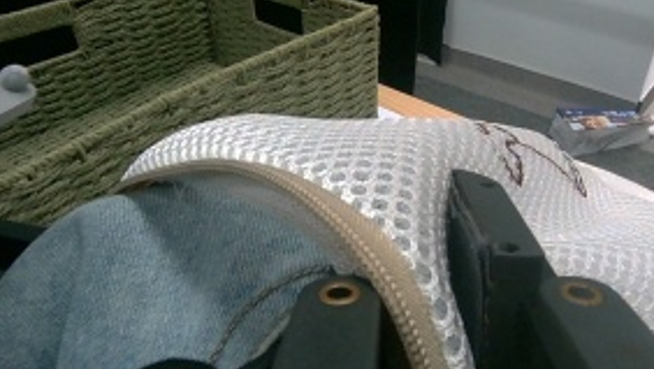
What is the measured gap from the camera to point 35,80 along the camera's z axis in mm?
482

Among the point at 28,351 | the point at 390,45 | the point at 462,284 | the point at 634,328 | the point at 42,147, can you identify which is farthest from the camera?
the point at 390,45

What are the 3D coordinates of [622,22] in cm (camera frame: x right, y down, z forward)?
(83.7, -46.2, 133.5)

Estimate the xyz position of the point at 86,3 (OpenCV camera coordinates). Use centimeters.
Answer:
(-21.7, -16.6, 48.8)

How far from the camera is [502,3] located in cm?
155.1

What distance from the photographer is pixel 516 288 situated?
7.4 centimetres

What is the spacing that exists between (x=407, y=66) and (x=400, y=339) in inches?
52.26

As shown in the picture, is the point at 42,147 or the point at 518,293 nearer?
the point at 518,293

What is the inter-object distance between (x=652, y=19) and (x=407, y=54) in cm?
68.7

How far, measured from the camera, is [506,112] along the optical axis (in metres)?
1.542

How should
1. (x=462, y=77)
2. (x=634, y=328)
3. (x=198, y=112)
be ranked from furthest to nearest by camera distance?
(x=462, y=77)
(x=198, y=112)
(x=634, y=328)

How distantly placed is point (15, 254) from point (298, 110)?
0.826 feet

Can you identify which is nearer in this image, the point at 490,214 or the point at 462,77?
the point at 490,214

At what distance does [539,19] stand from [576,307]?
1650 mm

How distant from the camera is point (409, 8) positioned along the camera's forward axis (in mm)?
1243

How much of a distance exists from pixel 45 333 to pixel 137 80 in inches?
18.45

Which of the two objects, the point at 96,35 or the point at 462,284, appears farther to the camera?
the point at 96,35

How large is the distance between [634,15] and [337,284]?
1.572 m

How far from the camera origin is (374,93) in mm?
443

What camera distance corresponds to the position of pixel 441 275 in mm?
84

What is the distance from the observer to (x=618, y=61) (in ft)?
4.584

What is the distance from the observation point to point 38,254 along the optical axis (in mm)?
134

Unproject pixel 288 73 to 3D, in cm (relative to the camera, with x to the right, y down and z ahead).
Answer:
(-2.6, -7.9, 36.6)
